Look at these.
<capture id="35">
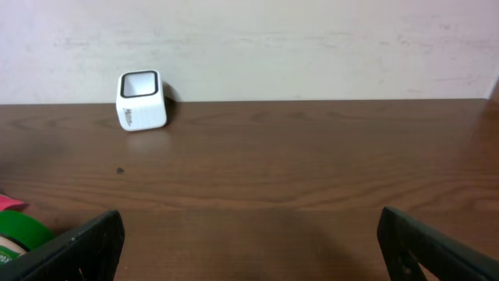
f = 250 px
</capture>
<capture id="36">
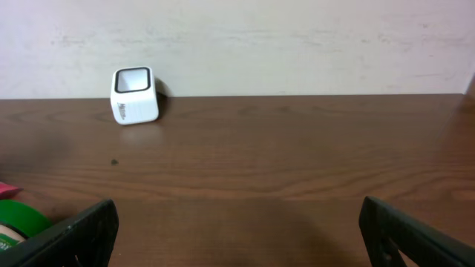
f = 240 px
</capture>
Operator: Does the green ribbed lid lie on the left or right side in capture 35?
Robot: Left.
